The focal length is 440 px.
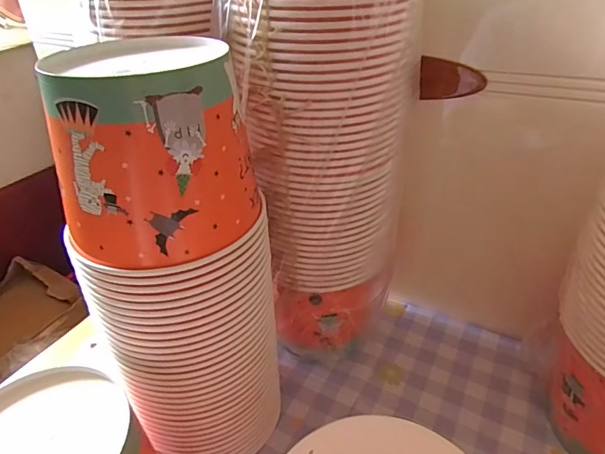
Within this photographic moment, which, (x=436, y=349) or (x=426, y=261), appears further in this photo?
(x=426, y=261)

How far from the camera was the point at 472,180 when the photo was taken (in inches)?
37.12

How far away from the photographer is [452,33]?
1.05 m

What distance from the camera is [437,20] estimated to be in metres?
1.05

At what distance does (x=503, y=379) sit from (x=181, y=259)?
1.411 ft

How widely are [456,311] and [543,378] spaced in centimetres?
46.0

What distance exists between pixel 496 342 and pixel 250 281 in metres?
0.35

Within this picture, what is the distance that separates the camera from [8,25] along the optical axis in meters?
1.20

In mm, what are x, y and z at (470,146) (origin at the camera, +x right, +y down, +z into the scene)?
(351, -170, 932)

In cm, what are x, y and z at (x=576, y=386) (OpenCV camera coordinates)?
(26.1, 15.1, 43.9)

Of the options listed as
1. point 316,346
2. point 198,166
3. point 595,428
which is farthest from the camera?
point 316,346

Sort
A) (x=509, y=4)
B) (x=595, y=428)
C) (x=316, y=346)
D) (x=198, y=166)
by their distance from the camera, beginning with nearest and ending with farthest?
(x=198, y=166) → (x=595, y=428) → (x=316, y=346) → (x=509, y=4)

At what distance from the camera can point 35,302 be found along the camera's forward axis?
39.70 inches

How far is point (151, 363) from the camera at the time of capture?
38.7 cm

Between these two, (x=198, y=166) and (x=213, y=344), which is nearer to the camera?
(x=198, y=166)

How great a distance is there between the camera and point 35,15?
0.89 metres

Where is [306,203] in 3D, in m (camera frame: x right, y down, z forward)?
(0.003, -0.022, 0.419)

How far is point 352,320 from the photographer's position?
536mm

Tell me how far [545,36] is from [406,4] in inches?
30.63

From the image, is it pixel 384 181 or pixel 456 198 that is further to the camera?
pixel 456 198

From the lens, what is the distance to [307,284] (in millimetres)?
481

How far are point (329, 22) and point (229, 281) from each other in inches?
9.49

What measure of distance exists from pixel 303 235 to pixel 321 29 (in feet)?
0.64
